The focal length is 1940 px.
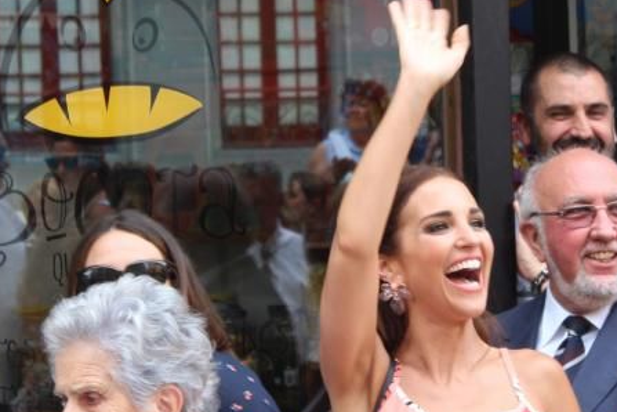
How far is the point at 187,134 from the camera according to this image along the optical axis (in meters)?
5.87

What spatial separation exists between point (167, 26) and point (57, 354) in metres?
2.28

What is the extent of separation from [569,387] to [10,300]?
2.25 m

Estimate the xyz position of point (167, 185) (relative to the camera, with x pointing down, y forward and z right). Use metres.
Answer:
(-0.06, 5.89, -0.42)

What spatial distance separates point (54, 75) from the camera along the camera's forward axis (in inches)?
228

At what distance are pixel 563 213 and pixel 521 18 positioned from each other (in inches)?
101

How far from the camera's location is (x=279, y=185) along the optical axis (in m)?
6.16

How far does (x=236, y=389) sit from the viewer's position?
4.35 metres

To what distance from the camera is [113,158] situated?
5.83 m

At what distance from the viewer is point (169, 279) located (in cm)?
447

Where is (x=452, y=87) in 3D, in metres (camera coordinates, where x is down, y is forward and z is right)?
(-0.35, 5.68, 0.42)

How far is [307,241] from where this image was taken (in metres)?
6.24

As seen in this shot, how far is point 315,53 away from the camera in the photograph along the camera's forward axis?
241 inches

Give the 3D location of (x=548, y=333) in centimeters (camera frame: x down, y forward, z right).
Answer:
(32, 483, 60)

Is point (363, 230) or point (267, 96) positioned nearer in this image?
point (363, 230)

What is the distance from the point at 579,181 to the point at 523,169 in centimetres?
119

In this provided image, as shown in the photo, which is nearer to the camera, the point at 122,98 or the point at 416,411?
the point at 416,411

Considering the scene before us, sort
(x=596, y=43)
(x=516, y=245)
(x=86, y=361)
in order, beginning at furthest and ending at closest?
(x=596, y=43) > (x=516, y=245) > (x=86, y=361)

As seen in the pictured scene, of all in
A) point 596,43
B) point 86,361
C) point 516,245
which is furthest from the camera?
point 596,43

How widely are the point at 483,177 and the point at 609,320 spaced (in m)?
0.91

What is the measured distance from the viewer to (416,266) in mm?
4043

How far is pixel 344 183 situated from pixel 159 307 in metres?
2.50

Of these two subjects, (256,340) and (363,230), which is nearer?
(363,230)
